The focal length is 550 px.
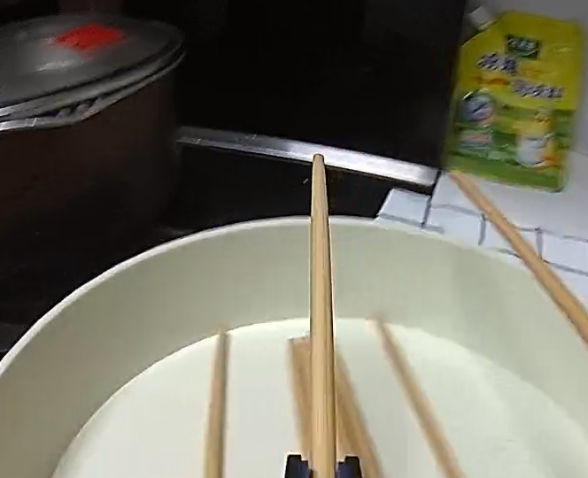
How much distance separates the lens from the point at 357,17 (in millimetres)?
453

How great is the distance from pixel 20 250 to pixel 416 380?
0.209 m

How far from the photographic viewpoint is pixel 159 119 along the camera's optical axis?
0.283 metres

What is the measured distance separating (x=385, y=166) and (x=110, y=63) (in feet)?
1.058

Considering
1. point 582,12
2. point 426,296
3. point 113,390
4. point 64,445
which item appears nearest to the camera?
point 64,445

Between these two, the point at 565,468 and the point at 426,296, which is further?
the point at 426,296

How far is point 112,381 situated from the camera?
0.787ft

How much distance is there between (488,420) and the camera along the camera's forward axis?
0.238m

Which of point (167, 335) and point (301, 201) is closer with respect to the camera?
point (167, 335)

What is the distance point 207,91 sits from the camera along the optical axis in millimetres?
538

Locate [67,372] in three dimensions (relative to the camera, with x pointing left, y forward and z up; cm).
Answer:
(9.8, 21.4, -5.4)

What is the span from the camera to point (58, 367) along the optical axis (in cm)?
20.9

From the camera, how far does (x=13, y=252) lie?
246 mm

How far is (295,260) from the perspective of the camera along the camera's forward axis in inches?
10.87

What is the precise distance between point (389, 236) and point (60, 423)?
0.591 ft

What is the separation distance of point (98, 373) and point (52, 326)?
0.126ft

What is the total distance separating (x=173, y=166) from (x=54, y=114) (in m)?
0.107

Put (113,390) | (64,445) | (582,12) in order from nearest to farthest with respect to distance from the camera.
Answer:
(64,445) → (113,390) → (582,12)

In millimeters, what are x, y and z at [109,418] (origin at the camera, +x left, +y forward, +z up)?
(86, 230, -80)

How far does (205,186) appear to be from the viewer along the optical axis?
48.0 centimetres

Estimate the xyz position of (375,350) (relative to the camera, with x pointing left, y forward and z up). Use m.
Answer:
(-0.042, 0.273, -0.057)

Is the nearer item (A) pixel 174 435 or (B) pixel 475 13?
(A) pixel 174 435

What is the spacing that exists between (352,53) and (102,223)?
0.300 meters
